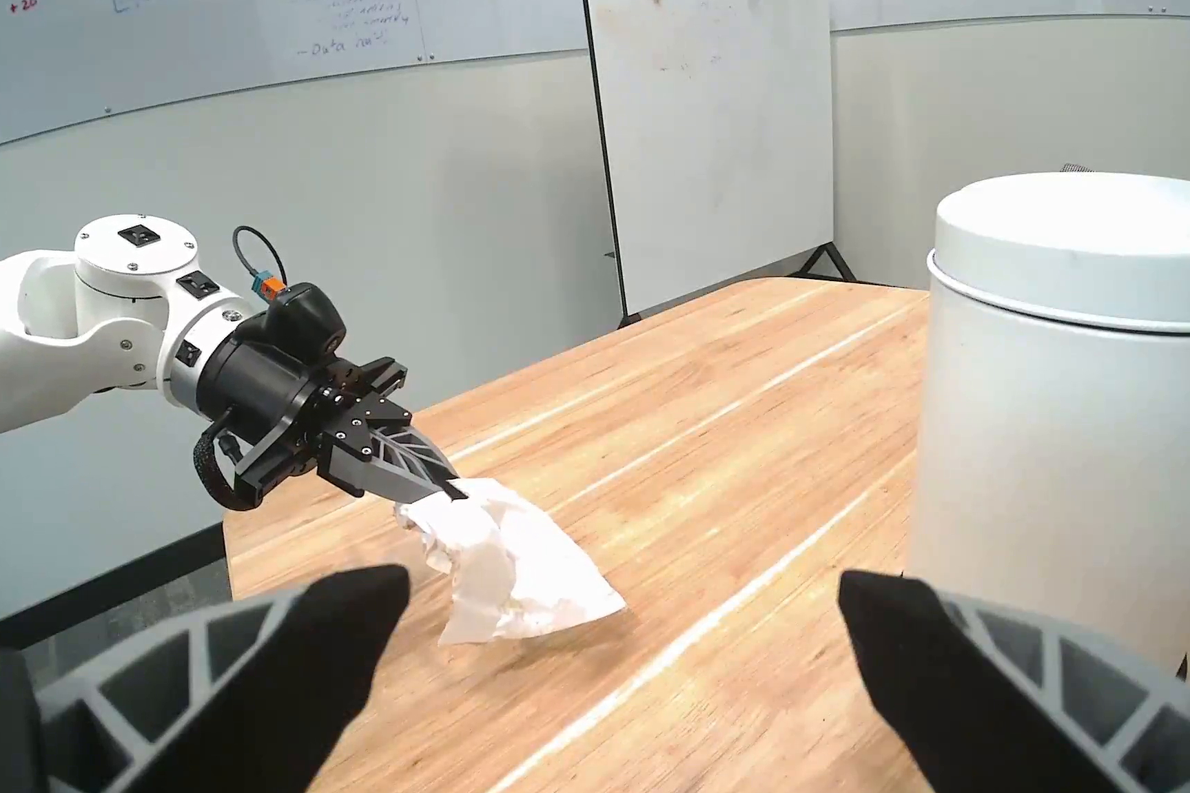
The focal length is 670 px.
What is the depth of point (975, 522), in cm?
31.5
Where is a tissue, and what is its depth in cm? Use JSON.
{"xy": [522, 569], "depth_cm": 40.5}
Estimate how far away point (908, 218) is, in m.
2.782
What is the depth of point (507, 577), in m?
0.392
